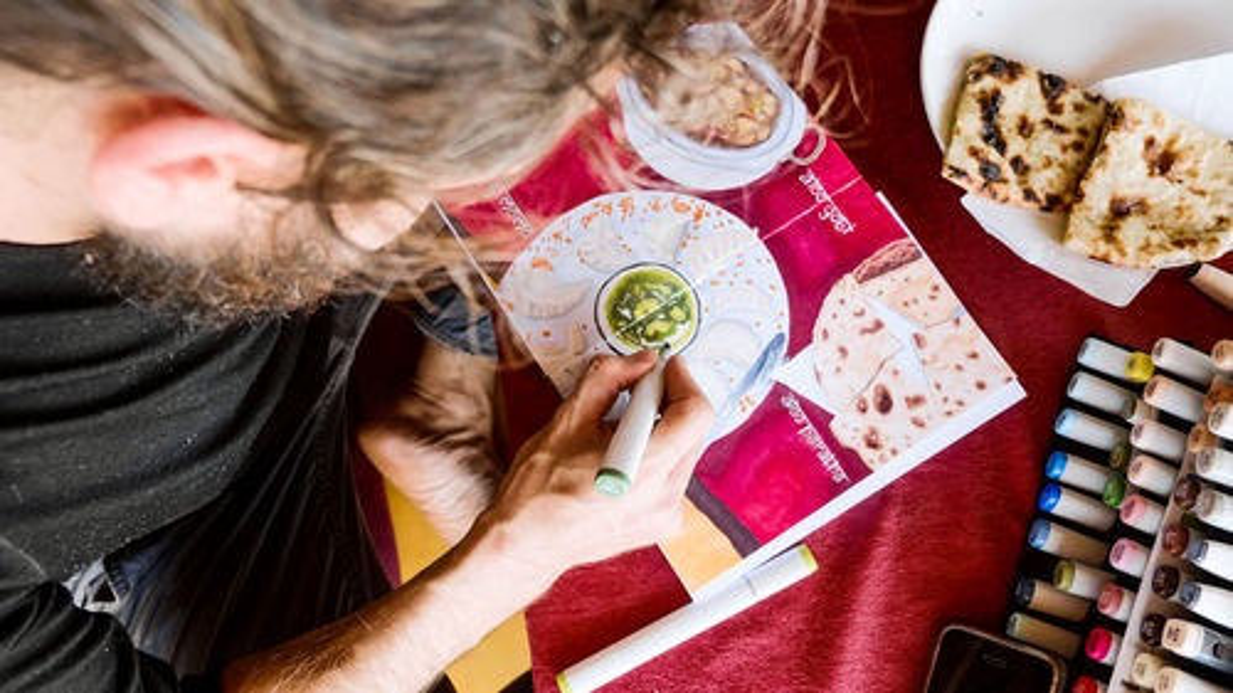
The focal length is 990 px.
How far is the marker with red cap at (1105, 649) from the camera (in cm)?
69.3
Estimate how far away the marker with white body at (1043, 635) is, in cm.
75.0
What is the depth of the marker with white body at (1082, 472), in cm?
74.5
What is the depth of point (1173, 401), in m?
0.681
